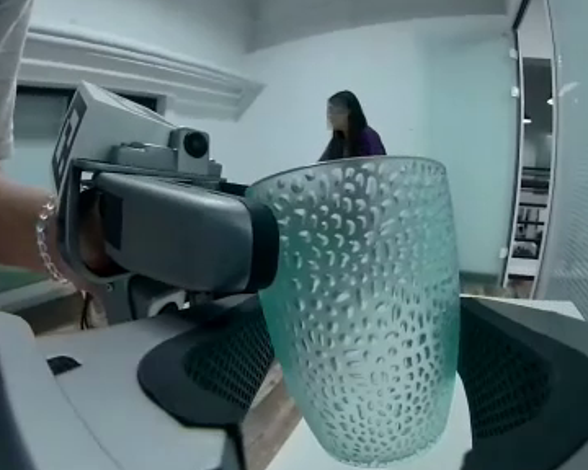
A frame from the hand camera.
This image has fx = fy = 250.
Please tell me the depth of pixel column 477, row 149 as seen from the camera. (in metres) Digits only.
1.54
In this picture, how far from the camera is pixel column 293, row 17 in metres? Digits only.
2.20
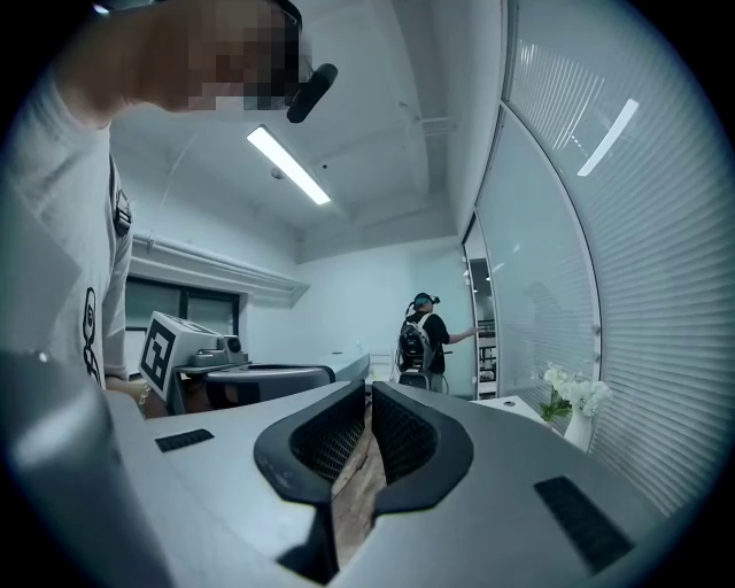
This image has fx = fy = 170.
Please tell me the depth of pixel column 446, row 241 as seen from the camera. (in metres) Digits only.
2.45
In this picture, how far from the camera is pixel column 244, row 154 in metres? Digits only.
1.57
